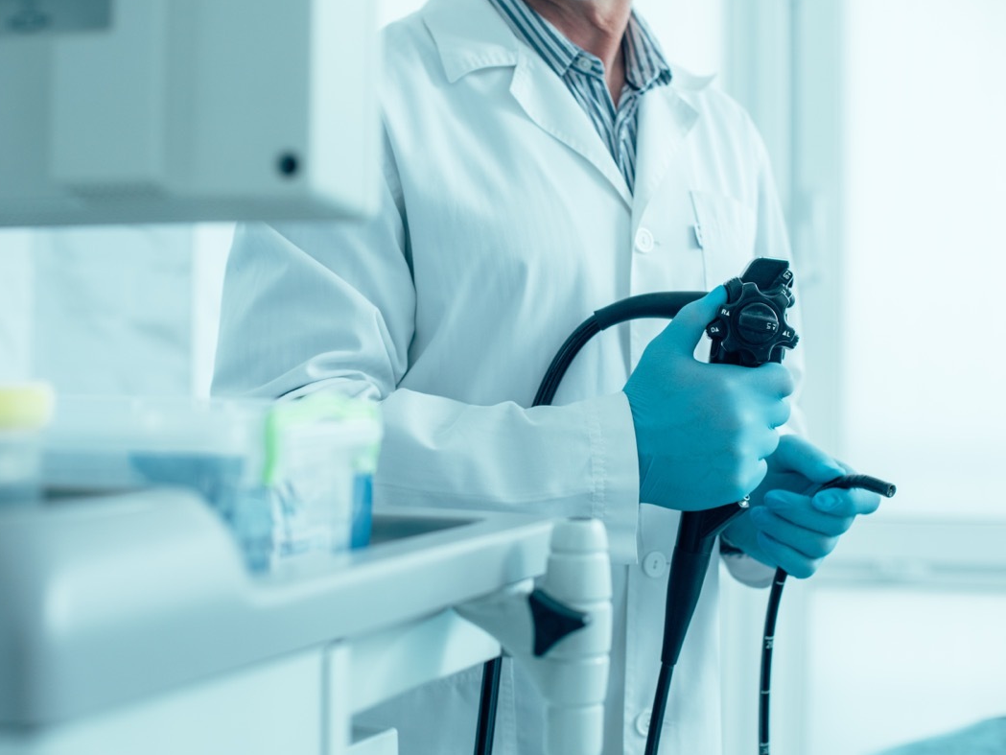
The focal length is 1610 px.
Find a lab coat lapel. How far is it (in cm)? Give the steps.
Pixel: (563, 118)
Opposite edges: (518, 61), (630, 203)
Apparent span = √((630 - 518)² + (203 - 61)²) = 181 px
Actual span ≈ 17.7 cm
Distance = focal length × actual span / apparent span = 1610 × 17.7 / 181 = 157.4 cm
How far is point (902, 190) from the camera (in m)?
2.354
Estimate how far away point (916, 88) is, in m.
2.349
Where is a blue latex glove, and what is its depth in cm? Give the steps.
Pixel: (703, 416)
Opposite edges: (696, 301), (706, 506)
Apparent span = √((706 - 696)² + (506 - 301)²) = 205 px
Actual span ≈ 16.8 cm
Distance = focal length × actual span / apparent span = 1610 × 16.8 / 205 = 131.9 cm
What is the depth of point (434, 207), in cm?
149.0
